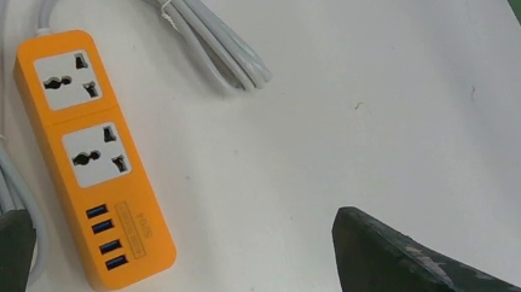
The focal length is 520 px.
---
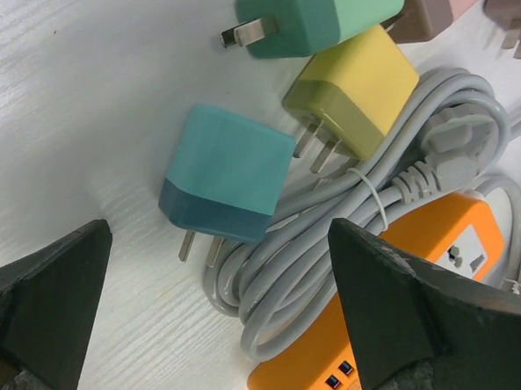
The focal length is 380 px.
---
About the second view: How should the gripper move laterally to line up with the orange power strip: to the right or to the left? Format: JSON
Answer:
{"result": "right"}
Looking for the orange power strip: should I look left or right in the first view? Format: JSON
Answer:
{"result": "left"}
